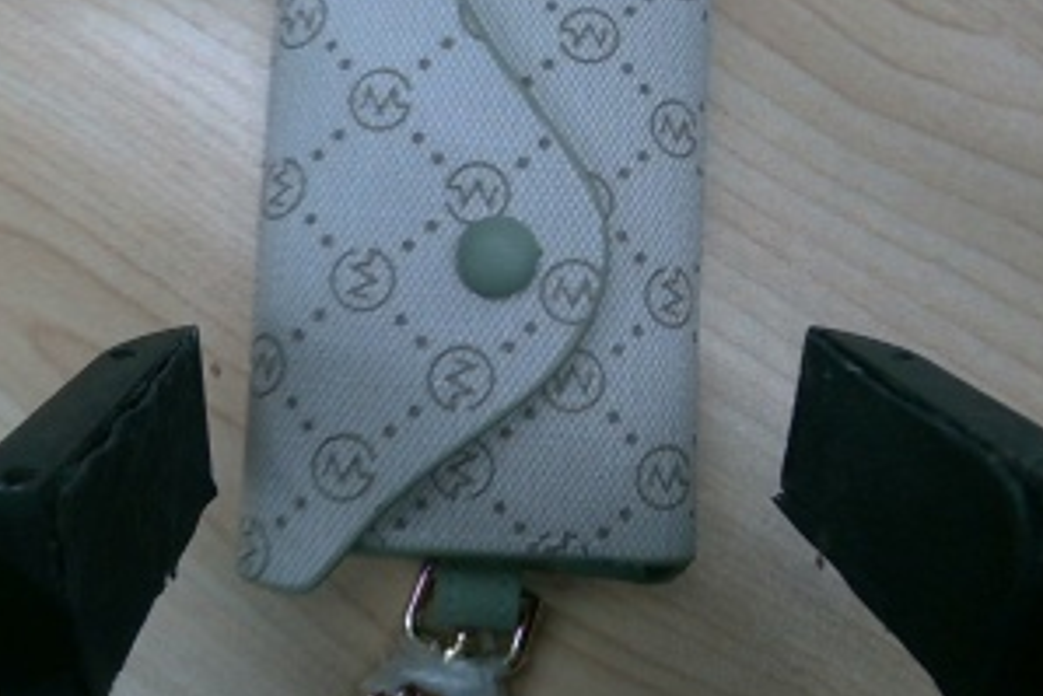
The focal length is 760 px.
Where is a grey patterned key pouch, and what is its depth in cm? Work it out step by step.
Position in the image: (474, 414)
Edge pixels: (259, 236), (697, 251)
Apparent span = √((697 − 259)² + (251 − 236)²) = 438 px
Actual span ≈ 6.0 cm
Distance from the camera = focal length × actual span ÷ apparent span = 760 × 6.0 ÷ 438 = 10.4 cm
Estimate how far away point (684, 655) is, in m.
0.12
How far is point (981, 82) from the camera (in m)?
0.13
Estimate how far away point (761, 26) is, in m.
0.13
